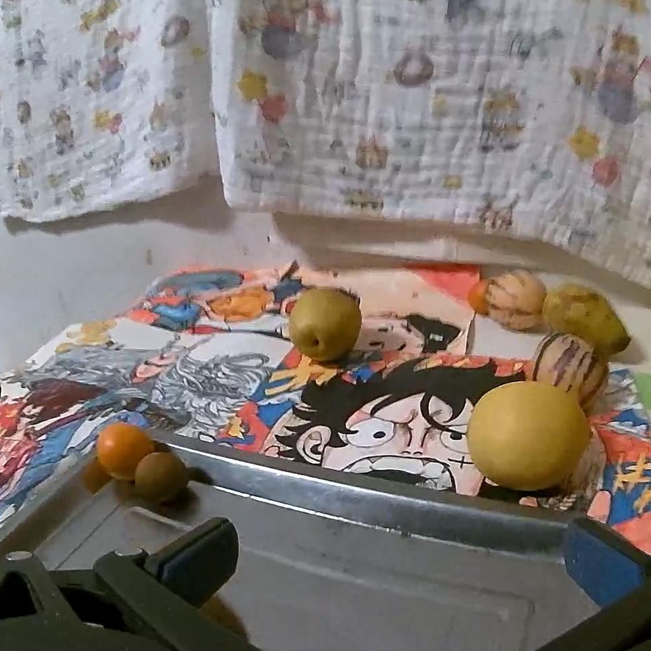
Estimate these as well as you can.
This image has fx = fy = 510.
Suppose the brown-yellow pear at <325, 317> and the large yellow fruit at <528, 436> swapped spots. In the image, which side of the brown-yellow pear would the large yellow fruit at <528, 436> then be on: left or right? left
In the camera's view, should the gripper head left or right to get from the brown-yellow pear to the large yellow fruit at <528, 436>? right
